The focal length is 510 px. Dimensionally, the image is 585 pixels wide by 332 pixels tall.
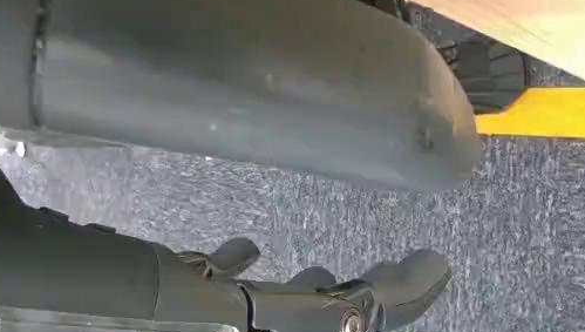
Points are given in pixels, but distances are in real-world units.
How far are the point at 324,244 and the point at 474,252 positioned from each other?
0.287 meters

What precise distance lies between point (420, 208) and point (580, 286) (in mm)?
250

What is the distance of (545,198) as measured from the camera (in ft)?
2.239

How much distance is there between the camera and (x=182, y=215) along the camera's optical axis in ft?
4.005

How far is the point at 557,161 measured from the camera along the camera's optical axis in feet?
2.193

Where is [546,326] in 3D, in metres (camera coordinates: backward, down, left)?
(-0.695, 0.223, -0.353)

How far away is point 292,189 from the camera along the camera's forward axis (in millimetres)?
988

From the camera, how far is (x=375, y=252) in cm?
87.4

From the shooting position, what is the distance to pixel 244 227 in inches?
42.58

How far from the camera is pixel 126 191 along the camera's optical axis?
138.3 centimetres

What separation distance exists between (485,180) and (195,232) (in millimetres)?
697

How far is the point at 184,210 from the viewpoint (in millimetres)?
1215

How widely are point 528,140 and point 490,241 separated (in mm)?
158

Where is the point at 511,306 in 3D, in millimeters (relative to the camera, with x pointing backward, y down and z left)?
(-726, 203, -317)

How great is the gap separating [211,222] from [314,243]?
0.295 meters

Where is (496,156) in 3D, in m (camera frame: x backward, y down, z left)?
(-0.725, -0.014, -0.296)

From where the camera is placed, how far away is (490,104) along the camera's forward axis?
0.705 metres

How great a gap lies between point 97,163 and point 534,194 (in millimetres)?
1190
